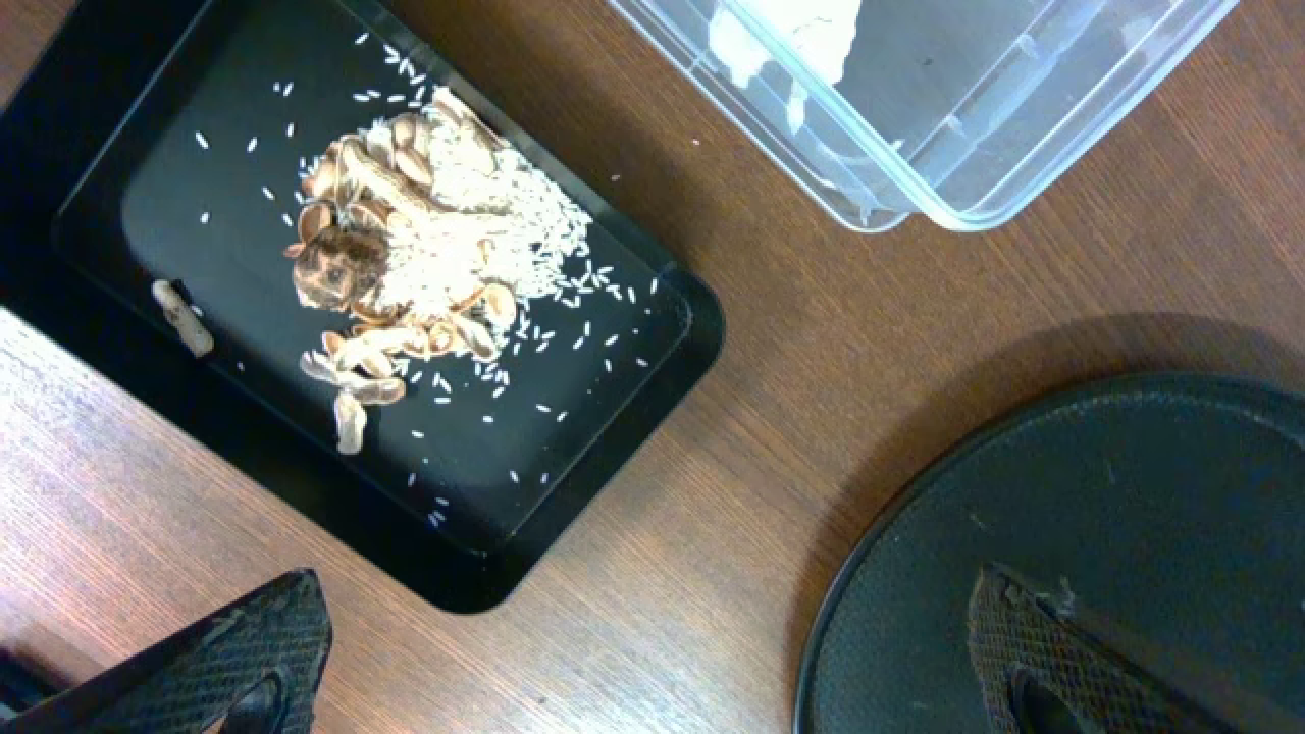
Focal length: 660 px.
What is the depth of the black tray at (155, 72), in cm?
28.3
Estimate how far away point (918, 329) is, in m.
0.331
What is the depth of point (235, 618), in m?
0.075
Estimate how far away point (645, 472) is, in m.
0.336
